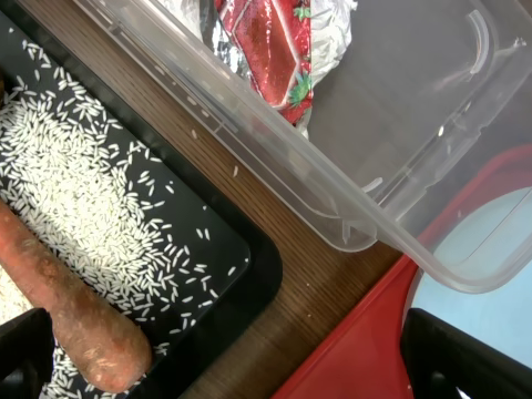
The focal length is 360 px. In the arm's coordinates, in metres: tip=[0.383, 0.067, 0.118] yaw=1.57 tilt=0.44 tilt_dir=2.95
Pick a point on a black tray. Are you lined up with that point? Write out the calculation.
Black tray: pixel (241, 266)
Spot straight below the gripper: (209, 250)
Gap right in the picture ≈ 0.020 m
Gap up in the picture ≈ -0.010 m
Picture right, in the arm's axes = (cos(yaw), sin(yaw)) = (cos(1.57), sin(1.57)) = (0.001, 1.000)
Picture up, in the arm's axes = (-sin(yaw), cos(yaw)) = (-1.000, 0.001)
Move = gap right × picture right + gap up × picture up = 0.020 × (0.001, 1.000) + (-0.010) × (-1.000, 0.001) = (0.010, 0.020) m
New position = tip + move = (0.383, 0.067) + (0.010, 0.020) = (0.393, 0.087) m
Length of the move = √(0.010² + 0.020²) = 0.022 m
Lined up (within 0.02 m)? 0.022 ≥ 0.02, so no
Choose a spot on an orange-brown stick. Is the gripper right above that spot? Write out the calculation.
Orange-brown stick: pixel (42, 282)
Spot straight below the gripper: (209, 250)
Gap right in the picture ≈ -0.089 m
Gap up in the picture ≈ -0.013 m
Picture right, in the arm's axes = (cos(yaw), sin(yaw)) = (cos(1.57), sin(1.57)) = (0.001, 1.000)
Picture up, in the arm's axes = (-sin(yaw), cos(yaw)) = (-1.000, 0.001)
Move = gap right × picture right + gap up × picture up = -0.089 × (0.001, 1.000) + (-0.013) × (-1.000, 0.001) = (0.013, -0.089) m
New position = tip + move = (0.383, 0.067) + (0.013, -0.089) = (0.396, -0.022) m
Length of the move = √(0.013² + (-0.089)²) = 0.090 m
Lined up (within 0.02 m)? 0.090 ≥ 0.02, so no
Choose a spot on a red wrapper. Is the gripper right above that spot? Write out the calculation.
Red wrapper: pixel (263, 45)
Spot straight below the gripper: (209, 250)
Gap right in the picture ≈ 0.026 m
Gap up in the picture ≈ 0.111 m
Picture right, in the arm's axes = (cos(yaw), sin(yaw)) = (cos(1.57), sin(1.57)) = (0.001, 1.000)
Picture up, in the arm's axes = (-sin(yaw), cos(yaw)) = (-1.000, 0.001)
Move = gap right × picture right + gap up × picture up = 0.026 × (0.001, 1.000) + 0.111 × (-1.000, 0.001) = (-0.111, 0.026) m
New position = tip + move = (0.383, 0.067) + (-0.111, 0.026) = (0.272, 0.093) m
Length of the move = √((-0.111)² + 0.026²) = 0.114 m
Lined up (within 0.02 m)? 0.114 ≥ 0.02, so no
